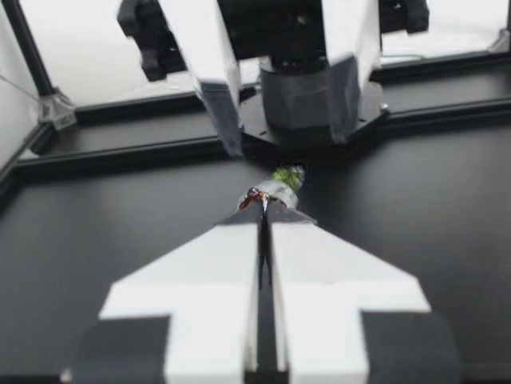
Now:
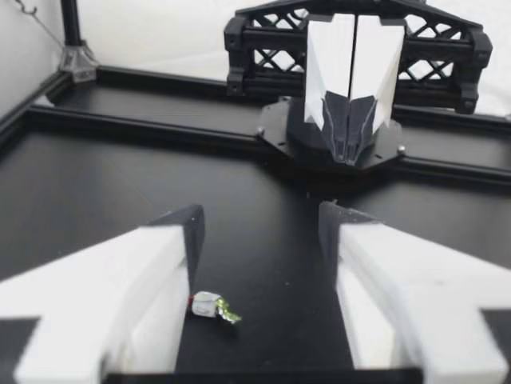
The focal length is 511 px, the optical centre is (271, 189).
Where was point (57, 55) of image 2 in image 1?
[35, 109]
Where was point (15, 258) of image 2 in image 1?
[24, 307]
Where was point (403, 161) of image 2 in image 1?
[390, 118]
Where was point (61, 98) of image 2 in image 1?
[47, 148]
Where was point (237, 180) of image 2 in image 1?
[228, 180]
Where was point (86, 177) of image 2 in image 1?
[81, 214]
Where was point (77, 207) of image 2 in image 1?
[76, 245]
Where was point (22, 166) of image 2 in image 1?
[19, 221]
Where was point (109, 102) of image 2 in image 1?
[93, 139]
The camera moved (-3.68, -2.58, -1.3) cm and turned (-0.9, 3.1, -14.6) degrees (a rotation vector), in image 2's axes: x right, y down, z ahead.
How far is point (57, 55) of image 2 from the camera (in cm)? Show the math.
In image 1: (35, 109)
Lens distortion: small
Corrected for the turn = (35, 109) rotated by (0.9, -3.1, 14.6) degrees = (30, 36)
Parallax in x = 30 - 57 = -27 px
Pixels from centre = 30 - 271 = -241 px
Depth = (focal length * move right - pixels from centre * move ahead) / parallax = (511 * (-3.68) - (-241) * (-1.3)) / (-27) = (-1880.48 - 313.3) / (-27) = -2193.78 / (-27) = 81.3 cm
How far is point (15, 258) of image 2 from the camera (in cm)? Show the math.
In image 1: (24, 307)
Lens distortion: small
Corrected for the turn = (24, 307) rotated by (0.9, -3.1, 14.6) degrees = (-32, 231)
Parallax in x = -32 - 15 = -47 px
Pixels from centre = -32 - 271 = -303 px
Depth = (focal length * move right - pixels from centre * move ahead) / parallax = (511 * (-3.68) - (-303) * (-1.3)) / (-47) = (-1880.48 - 393.9) / (-47) = -2274.38 / (-47) = 48.4 cm
